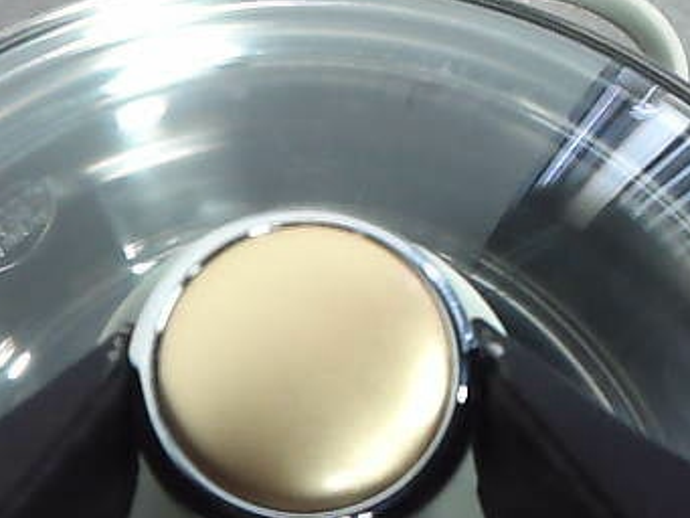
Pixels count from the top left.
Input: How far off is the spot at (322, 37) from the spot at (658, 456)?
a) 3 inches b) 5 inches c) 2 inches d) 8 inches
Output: b)
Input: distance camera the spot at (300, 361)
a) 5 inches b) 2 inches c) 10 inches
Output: a)
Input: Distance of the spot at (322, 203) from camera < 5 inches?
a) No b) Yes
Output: a)
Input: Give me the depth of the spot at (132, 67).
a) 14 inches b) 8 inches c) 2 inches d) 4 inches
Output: b)
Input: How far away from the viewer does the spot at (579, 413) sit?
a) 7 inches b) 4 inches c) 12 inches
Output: b)
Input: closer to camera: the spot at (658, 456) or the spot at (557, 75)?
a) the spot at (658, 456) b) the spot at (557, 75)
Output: a)
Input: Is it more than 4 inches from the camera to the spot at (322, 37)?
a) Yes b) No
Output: a)
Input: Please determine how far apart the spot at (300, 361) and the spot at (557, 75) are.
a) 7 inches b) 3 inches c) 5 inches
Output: c)
